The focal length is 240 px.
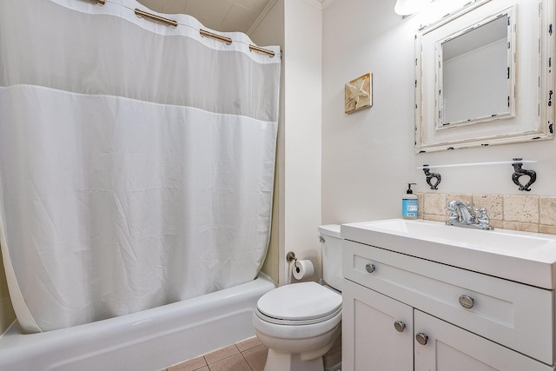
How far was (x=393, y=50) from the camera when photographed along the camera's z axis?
1.30 meters

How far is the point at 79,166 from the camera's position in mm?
1193

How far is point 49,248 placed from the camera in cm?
112

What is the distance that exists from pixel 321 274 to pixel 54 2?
2135 mm

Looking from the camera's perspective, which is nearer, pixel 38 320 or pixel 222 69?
pixel 38 320

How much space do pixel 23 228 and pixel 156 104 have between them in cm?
85

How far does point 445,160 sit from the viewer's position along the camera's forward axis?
109 centimetres

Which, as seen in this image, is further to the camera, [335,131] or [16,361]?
[335,131]

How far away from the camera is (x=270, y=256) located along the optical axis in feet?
5.91

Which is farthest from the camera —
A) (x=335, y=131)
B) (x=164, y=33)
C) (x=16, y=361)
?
(x=335, y=131)

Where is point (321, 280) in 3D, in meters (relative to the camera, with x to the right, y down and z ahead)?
(0.29, 0.63, 1.59)

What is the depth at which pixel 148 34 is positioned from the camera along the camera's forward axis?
1.33 meters

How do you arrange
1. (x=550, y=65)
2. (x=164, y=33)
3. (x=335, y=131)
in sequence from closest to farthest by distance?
(x=550, y=65), (x=164, y=33), (x=335, y=131)

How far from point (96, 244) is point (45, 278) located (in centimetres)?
23

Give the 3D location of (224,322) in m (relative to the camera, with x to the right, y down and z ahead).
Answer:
(-0.33, 0.85, 1.47)

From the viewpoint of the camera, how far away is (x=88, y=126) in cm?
120

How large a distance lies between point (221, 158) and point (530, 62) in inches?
58.1

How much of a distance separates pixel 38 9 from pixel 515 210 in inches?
85.2

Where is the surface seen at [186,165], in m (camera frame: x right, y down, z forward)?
(-0.55, -0.12, 1.44)

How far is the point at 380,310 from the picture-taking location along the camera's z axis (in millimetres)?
842

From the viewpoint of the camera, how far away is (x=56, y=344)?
1.08 meters

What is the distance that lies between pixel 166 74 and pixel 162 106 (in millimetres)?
194
